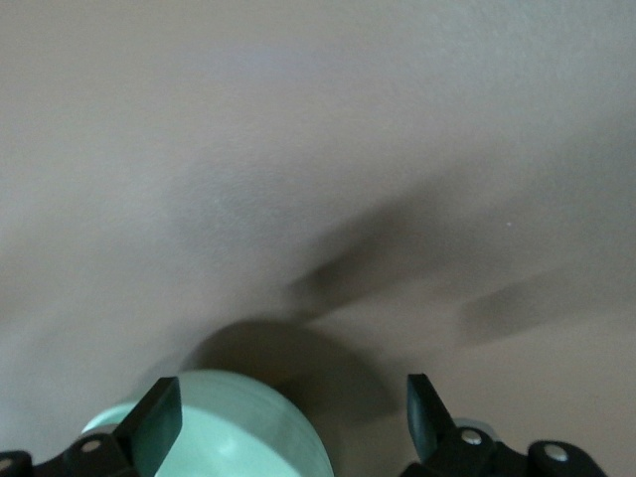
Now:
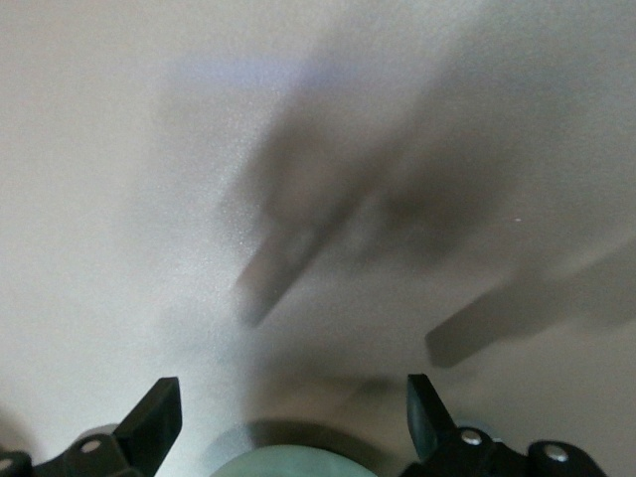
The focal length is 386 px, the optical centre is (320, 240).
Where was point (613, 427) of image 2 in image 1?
[512, 426]
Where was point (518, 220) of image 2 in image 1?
[508, 223]
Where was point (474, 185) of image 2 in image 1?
[488, 184]
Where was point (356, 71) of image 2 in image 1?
[442, 67]
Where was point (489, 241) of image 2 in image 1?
[482, 233]
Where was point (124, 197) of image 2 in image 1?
[203, 92]
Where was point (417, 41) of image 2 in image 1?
[493, 64]
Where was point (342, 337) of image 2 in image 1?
[331, 282]
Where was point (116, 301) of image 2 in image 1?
[137, 185]
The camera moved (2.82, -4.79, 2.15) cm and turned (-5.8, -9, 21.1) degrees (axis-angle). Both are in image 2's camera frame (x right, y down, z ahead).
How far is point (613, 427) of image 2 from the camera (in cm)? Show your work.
Match in image 1: (512, 426)
Lens distortion: small
With the camera's turn undone = (512, 426) rotated by (5.8, 9, -21.1) degrees = (639, 301)
Parallax in y = 301 - 427 = -126 px
Pixels from centre = 301 - 240 = 61 px
Depth = (focal length × move down - pixels from centre × move ahead) / parallax = (386 × (-4.79) - 61 × 2.15) / (-126) = (-1848.94 - 131.15) / (-126) = -1980.09 / (-126) = 15.7 cm
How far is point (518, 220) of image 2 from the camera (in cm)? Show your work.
Match in image 1: (508, 223)
Lens distortion: small
With the camera's turn undone = (508, 223) rotated by (5.8, 9, -21.1) degrees = (564, 94)
Parallax in y = 94 - 220 = -126 px
Pixels from centre = 94 - 240 = -146 px
Depth = (focal length × move down - pixels from centre × move ahead) / parallax = (386 × (-4.79) - (-146) × 2.15) / (-126) = (-1848.94 - (-313.9)) / (-126) = -1535.04 / (-126) = 12.2 cm
